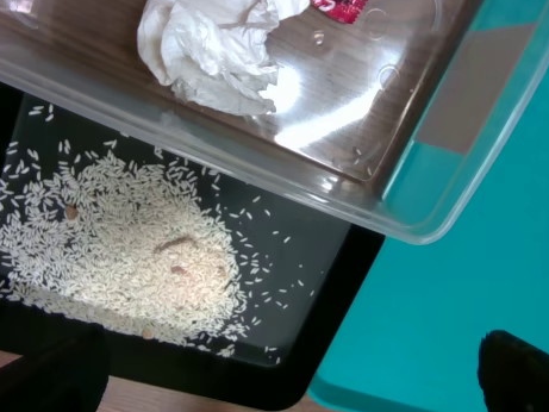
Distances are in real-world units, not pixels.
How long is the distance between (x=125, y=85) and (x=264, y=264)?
164 mm

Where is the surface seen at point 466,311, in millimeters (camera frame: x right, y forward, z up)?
(180, 350, -99)

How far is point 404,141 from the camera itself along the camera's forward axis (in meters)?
0.294

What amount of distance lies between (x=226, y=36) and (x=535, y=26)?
0.165 m

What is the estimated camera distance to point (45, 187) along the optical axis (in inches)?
10.85

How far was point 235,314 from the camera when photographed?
1.054ft

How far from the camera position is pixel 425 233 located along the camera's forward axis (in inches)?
8.43

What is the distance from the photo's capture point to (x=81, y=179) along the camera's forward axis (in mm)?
277

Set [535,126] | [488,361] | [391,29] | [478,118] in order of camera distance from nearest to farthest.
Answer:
[488,361] < [478,118] < [391,29] < [535,126]

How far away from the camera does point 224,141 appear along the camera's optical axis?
0.254m

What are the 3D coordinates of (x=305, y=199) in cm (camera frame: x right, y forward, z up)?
(1.6, 20.3, 0.3)

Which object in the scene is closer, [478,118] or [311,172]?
[478,118]

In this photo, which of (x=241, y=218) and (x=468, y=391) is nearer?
(x=241, y=218)

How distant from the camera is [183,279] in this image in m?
0.306

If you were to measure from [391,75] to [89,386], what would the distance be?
27.1 cm

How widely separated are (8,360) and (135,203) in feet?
0.549

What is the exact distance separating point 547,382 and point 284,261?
0.249m

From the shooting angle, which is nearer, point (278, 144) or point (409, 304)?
point (278, 144)

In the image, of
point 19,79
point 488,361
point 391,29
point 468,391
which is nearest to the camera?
point 488,361

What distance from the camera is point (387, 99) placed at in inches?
11.34

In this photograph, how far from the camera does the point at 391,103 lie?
0.289m

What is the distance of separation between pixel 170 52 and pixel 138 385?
27.3cm

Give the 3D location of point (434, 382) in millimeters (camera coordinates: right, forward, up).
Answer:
(158, 370, -175)
